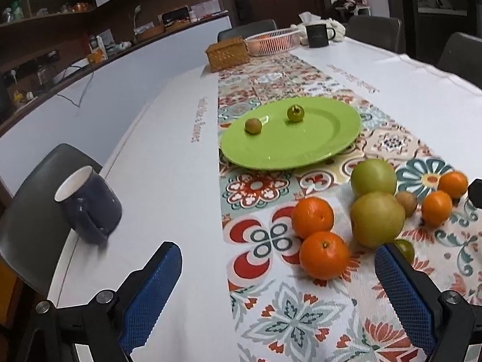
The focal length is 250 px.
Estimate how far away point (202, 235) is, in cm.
27.1
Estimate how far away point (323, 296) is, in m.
0.19
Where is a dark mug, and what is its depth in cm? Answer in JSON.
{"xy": [92, 210], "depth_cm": 27.0}
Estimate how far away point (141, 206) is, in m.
0.34
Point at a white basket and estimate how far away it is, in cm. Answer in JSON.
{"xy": [272, 42], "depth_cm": 92.5}
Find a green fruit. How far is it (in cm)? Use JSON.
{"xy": [375, 215], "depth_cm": 19.2}
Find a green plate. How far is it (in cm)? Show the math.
Pixel: (330, 125)
Endpoints: (221, 147), (360, 119)
Size in the image = sqrt((360 - 221)**2 + (147 - 119)**2) = 142 px
Real size ~ 21.3 cm
Distance from the camera = focal length * real size / size in the image = 250 * 21.3 / 142 = 37.5 cm
